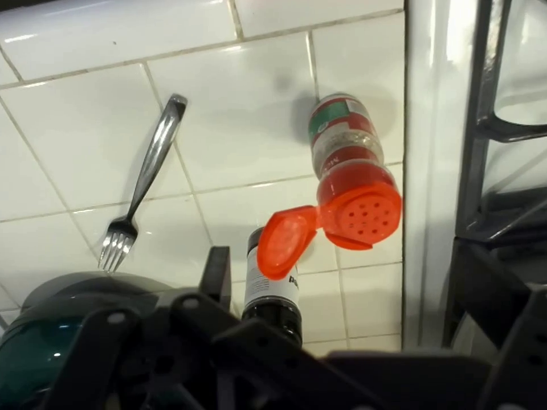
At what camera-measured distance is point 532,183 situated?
38.1 centimetres

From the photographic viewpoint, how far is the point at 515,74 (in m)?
0.318

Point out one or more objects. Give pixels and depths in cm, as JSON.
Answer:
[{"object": "tiled counter", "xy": [241, 142], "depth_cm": 31.6}, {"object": "spice shaker", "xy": [346, 150], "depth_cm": 23.5}, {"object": "dark bottle", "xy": [269, 291], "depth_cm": 30.8}]

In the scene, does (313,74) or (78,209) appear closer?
(313,74)

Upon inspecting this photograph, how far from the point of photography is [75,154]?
12.75 inches

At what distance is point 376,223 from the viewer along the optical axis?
21.3cm

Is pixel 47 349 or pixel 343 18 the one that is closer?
pixel 343 18

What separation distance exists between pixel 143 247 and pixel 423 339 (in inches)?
12.52

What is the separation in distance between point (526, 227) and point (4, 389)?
0.501 m

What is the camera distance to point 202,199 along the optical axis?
34.9 centimetres

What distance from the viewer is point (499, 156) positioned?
365 millimetres

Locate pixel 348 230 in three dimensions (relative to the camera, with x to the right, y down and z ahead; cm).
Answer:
(3.8, 1.3, 21.1)

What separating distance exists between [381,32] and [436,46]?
0.127 ft

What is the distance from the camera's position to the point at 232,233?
37.1 centimetres

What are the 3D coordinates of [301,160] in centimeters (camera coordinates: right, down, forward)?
(2.1, -3.5, 32.5)

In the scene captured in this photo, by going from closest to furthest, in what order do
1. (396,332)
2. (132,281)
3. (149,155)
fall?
(149,155)
(132,281)
(396,332)

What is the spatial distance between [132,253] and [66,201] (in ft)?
0.242

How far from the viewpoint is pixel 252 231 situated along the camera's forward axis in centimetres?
36.9
